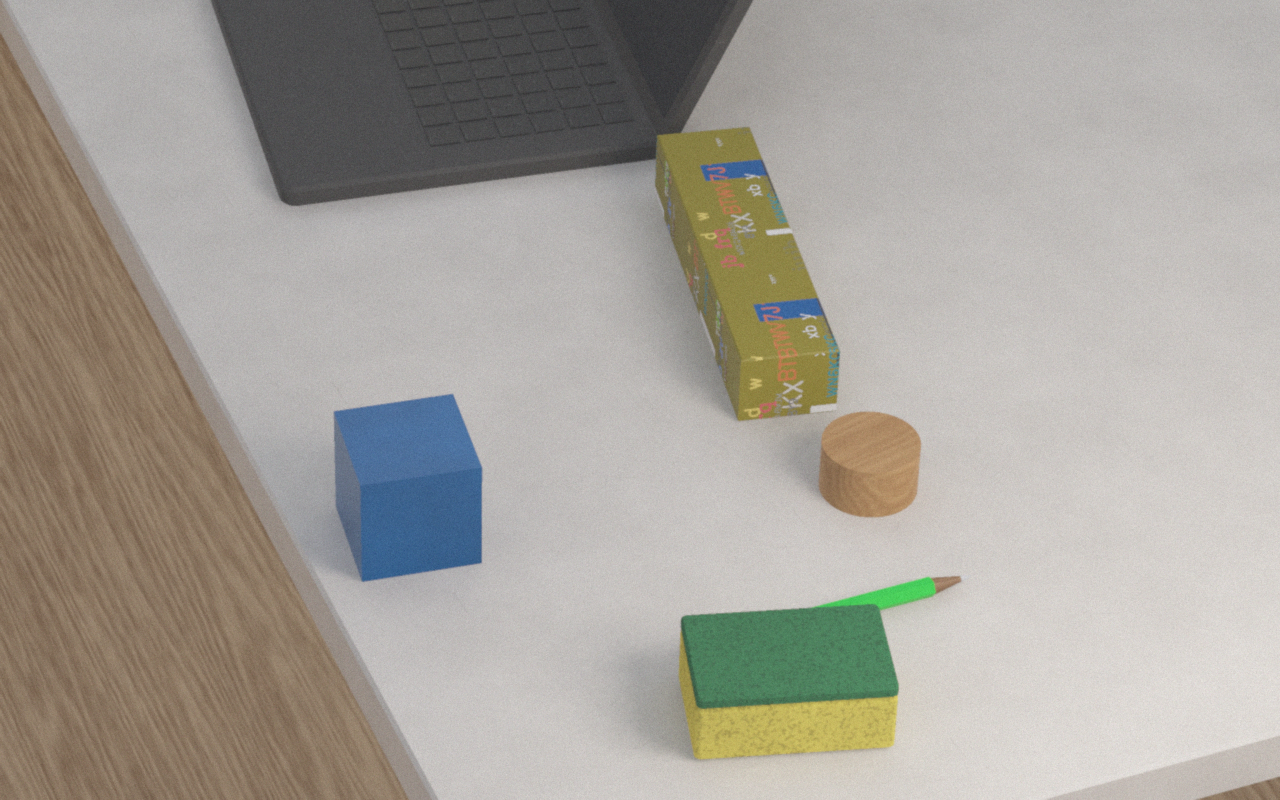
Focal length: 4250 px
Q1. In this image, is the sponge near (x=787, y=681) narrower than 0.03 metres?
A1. No

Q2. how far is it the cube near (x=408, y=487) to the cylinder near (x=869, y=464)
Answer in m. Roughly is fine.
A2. 0.2

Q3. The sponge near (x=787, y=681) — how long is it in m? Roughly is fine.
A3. 0.1

